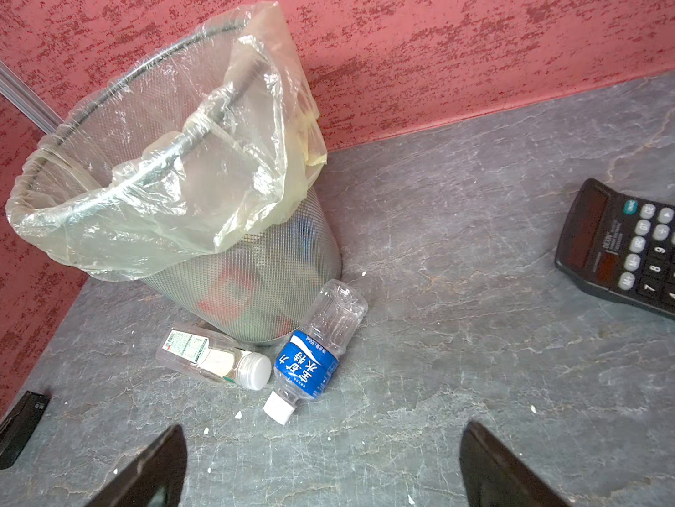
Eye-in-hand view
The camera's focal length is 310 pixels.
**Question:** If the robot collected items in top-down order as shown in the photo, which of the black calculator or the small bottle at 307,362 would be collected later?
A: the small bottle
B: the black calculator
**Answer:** A: the small bottle

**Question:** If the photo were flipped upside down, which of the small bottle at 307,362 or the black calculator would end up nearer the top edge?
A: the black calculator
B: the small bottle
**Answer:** B: the small bottle

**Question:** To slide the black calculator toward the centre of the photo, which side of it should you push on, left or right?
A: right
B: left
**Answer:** A: right

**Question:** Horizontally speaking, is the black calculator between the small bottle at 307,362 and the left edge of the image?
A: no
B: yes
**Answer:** A: no

